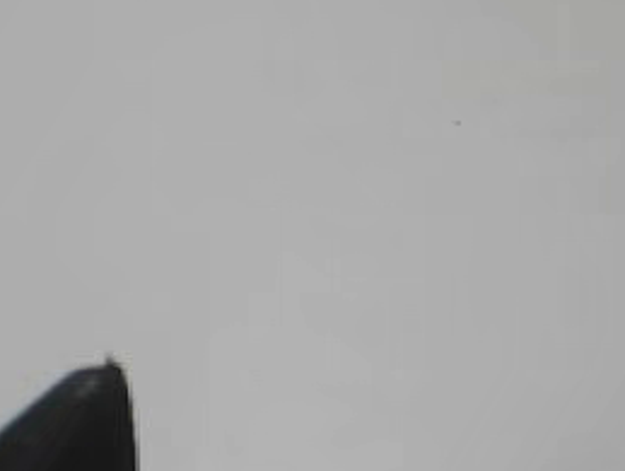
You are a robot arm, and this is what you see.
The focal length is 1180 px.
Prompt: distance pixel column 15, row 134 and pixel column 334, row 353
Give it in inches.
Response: 5.8in

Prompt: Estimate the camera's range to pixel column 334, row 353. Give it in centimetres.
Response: 37.9cm

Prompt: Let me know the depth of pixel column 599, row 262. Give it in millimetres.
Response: 393mm

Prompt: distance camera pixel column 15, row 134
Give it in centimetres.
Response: 43.7cm

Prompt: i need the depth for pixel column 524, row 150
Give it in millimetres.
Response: 422mm

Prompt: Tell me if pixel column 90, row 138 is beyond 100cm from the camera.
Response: no

